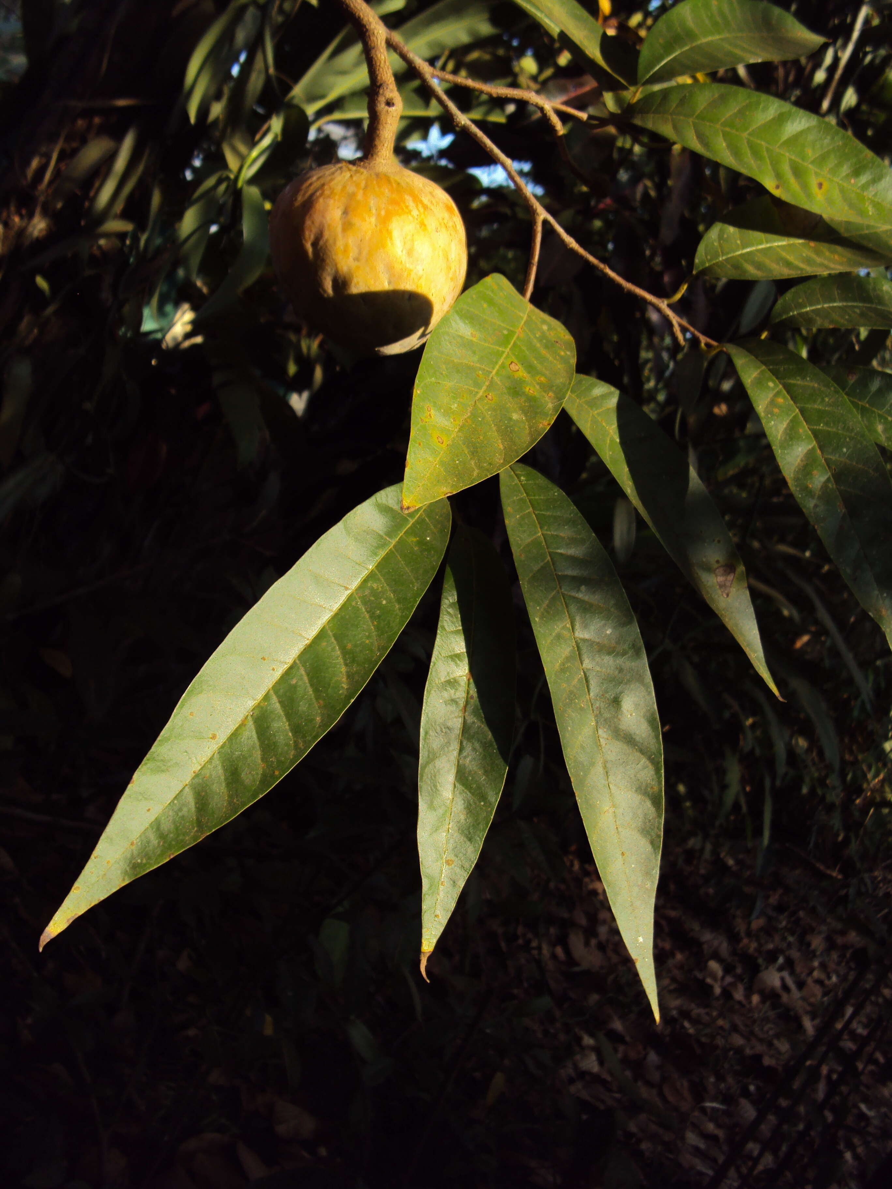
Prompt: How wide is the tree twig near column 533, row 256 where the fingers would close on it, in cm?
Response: Best guess: 0.3 cm.

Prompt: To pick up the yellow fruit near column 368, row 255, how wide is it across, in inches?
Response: Close to 2.6 in.

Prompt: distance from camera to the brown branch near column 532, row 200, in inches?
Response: It's about 14.3 in away.

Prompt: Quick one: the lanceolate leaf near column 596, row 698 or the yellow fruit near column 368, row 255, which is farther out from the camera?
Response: The yellow fruit lies farther out.

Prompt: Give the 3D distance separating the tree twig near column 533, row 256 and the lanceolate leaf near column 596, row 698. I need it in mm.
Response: 152 mm or so.

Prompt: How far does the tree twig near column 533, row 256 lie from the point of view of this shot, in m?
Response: 0.365 m, roughly.

